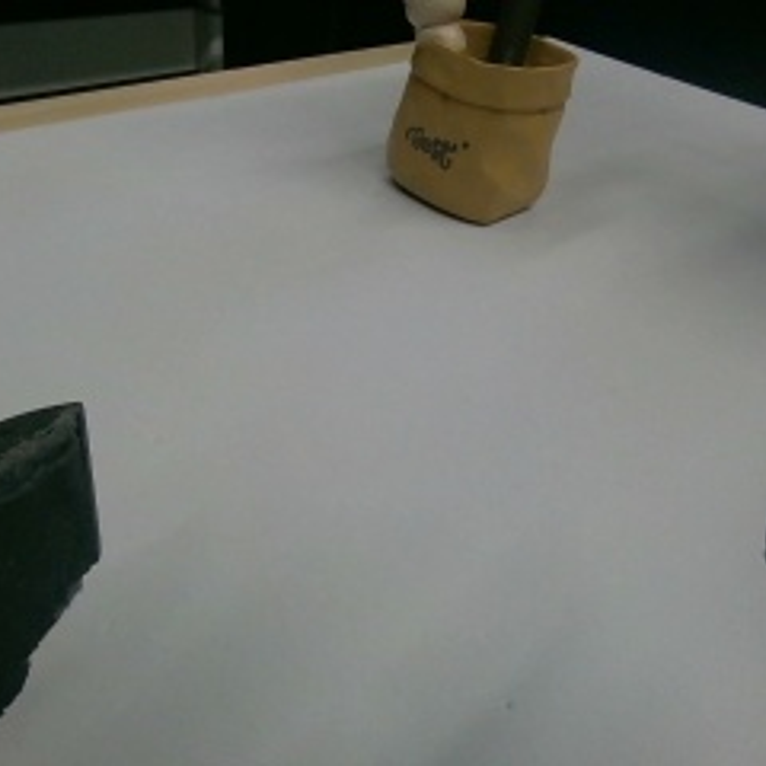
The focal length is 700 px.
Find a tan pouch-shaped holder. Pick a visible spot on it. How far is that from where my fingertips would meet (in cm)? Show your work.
Where the fingertips would meet: pixel (429, 429), depth ≈ 11.4 cm
Tan pouch-shaped holder: pixel (483, 135), depth ≈ 32.2 cm
Forward = object depth - fingertip depth = 32.2 - 11.4 = 20.8 cm
Right of the fingertips ≈ 4.3 cm
Down from the fingertips ≈ -12.3 cm
Straight-line distance = √(forward² + right² + down²) = √(20.8² + 4.3² + (-12.3)²) = 24.5 cm
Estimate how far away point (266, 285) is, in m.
0.290
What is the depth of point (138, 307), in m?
0.268
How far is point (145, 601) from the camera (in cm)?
17.5
